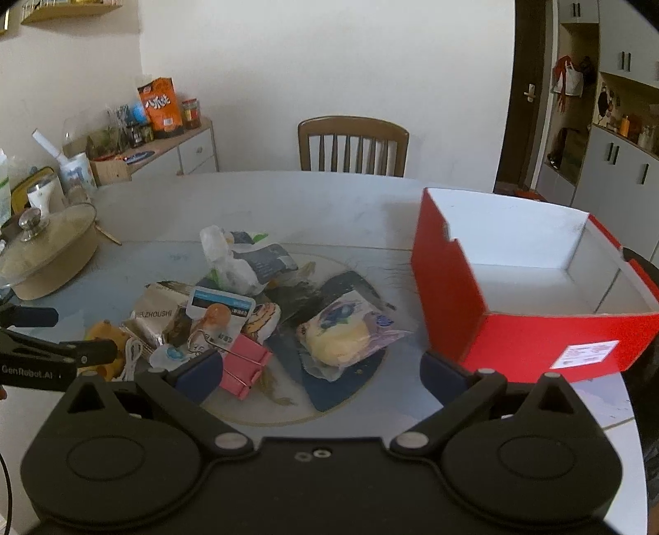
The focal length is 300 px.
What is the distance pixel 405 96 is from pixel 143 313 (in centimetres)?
119.5

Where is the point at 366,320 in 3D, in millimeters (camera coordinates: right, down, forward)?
(37, 33, 254)

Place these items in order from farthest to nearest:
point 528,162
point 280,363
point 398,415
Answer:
point 528,162, point 280,363, point 398,415

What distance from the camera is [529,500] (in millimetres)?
33

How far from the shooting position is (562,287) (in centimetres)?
35.0

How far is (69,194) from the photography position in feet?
1.68

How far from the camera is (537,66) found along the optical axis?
1.78 metres

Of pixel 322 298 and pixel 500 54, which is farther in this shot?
pixel 500 54

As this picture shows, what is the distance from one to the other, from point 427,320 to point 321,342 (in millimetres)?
126

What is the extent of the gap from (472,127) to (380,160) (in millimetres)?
435

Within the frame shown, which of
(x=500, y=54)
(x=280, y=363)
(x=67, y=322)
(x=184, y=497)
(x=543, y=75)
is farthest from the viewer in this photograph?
(x=543, y=75)

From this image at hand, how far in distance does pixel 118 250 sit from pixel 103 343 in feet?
1.12

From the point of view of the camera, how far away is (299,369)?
0.28 metres

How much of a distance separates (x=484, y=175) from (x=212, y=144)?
1.23 m

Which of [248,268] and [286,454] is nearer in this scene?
[286,454]

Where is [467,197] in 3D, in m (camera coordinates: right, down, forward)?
(0.175, -0.101, 0.334)

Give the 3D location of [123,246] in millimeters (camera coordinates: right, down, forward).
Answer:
(-345, -59, 448)

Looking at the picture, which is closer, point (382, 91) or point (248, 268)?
point (248, 268)

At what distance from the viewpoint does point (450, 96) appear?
1001 mm

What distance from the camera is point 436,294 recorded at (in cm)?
28.4

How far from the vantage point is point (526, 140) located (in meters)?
2.29

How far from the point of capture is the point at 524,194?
237.5 centimetres

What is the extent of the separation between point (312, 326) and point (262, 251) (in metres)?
0.12
